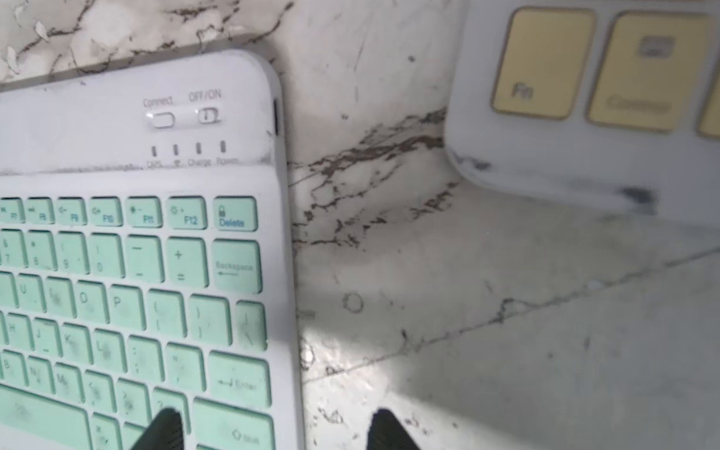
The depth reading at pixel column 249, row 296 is 11.0 cm.
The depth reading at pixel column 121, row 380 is 12.7 cm.
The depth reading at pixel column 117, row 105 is 10.7 cm.
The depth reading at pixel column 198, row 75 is 10.0 cm.
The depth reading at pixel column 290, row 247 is 10.8 cm.
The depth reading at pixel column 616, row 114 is 9.0 cm.
